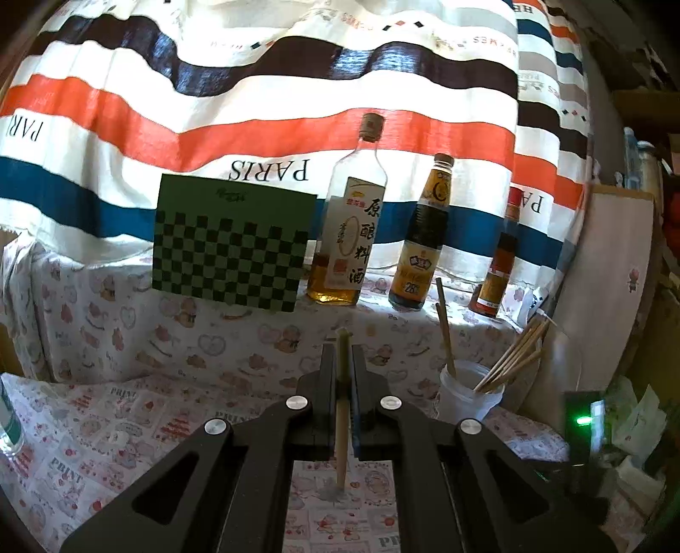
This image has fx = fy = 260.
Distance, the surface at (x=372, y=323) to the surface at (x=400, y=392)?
Looks like 14.4 centimetres.

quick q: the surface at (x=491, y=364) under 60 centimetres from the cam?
Yep

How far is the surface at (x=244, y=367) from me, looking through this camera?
Approximately 31.6 centimetres.

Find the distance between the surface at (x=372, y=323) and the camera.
It's about 34.4 centimetres away.

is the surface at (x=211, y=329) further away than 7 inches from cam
Yep

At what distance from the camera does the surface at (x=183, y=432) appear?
22.9 centimetres, roughly.

